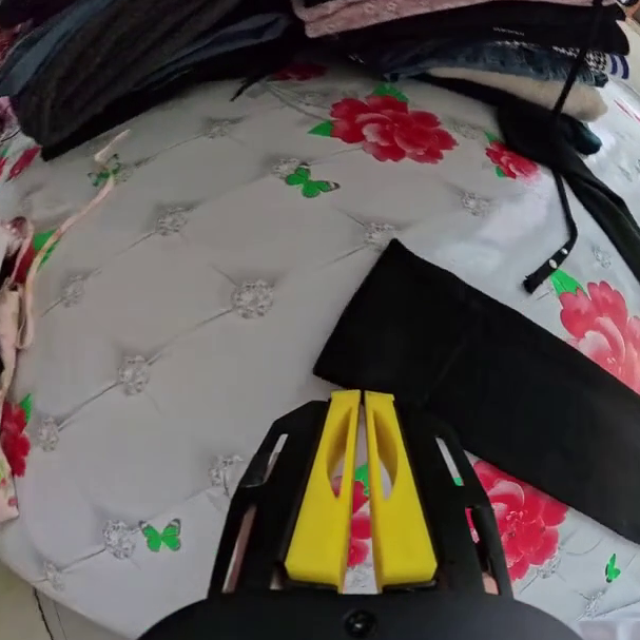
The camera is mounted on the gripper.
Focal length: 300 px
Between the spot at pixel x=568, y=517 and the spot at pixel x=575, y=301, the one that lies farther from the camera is the spot at pixel x=575, y=301.
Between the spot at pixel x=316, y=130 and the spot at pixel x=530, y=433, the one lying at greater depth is the spot at pixel x=316, y=130.
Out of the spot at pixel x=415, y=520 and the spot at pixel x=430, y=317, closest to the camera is the spot at pixel x=415, y=520.
